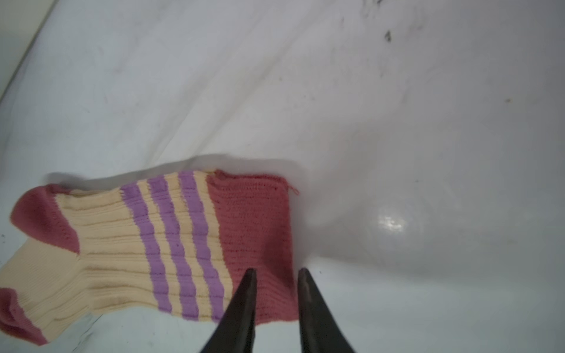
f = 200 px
1. Which is at less depth: the surface at (467,41) or the surface at (116,35)? Format: JSON
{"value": "surface at (467,41)"}
2. What's the distance from my viewpoint to the surface at (269,49)? I need it in centimetres. Format: JSON
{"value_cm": 9.1}
3. How far does the camera sit from the surface at (416,24)? I need it in centimetres. Format: JSON
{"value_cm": 7.5}
4. Length of the straight line joining the surface at (467,41) and the surface at (445,36)? I need it in centimetres. Format: JSON
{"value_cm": 0.8}
5. Let me know the depth of the surface at (329,219). I need it in centimetres. Format: JSON
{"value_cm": 10.2}
6. How far away does the surface at (488,263) sit from the point where this was shot? I need it in centimetres. Format: JSON
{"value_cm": 8.7}
7. What's the straight distance from the surface at (116,35) over to the surface at (488,263)? I need it in centimetres. Format: JSON
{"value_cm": 21.3}
8. Between the surface at (416,24) and the surface at (329,219), what's the distance? I need it in centimetres. Format: JSON
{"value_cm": 8.5}
